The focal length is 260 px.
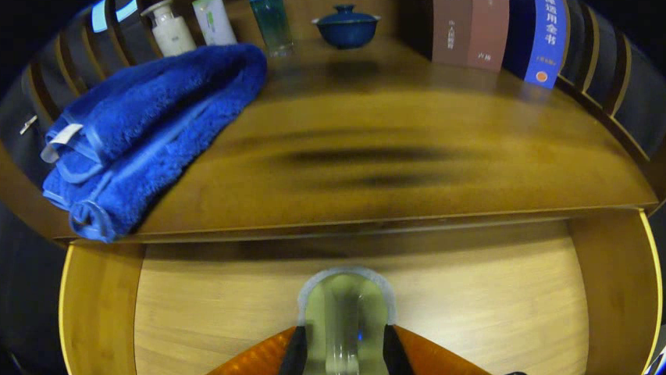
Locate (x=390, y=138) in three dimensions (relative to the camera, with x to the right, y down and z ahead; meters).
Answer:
(0.028, -0.029, 0.125)

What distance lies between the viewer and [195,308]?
19.1 cm

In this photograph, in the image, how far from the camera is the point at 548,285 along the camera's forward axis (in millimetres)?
156

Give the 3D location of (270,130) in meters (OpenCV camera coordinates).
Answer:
(-0.036, -0.039, 0.144)

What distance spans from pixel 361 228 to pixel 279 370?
76mm

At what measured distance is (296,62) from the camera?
22.6 centimetres

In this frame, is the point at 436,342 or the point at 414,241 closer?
the point at 436,342

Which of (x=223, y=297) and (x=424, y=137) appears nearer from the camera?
(x=424, y=137)

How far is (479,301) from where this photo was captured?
0.540 feet

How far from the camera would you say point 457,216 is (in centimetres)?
9.0

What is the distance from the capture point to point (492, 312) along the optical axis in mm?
156

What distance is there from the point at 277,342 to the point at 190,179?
4.37 inches

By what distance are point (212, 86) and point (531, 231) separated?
12.07 inches

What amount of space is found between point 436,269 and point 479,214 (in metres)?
0.12

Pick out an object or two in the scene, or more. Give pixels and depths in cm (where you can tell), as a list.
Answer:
- teal bottle (269,15)
- drawer (100,313)
- pale tube (215,18)
- blue lidded bowl (347,24)
- folded blue towel (151,126): 11.5 cm
- white pump bottle (170,28)

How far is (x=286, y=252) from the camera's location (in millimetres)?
217

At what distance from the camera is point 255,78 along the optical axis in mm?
179

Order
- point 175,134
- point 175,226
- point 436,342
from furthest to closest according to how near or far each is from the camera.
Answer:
point 436,342
point 175,134
point 175,226
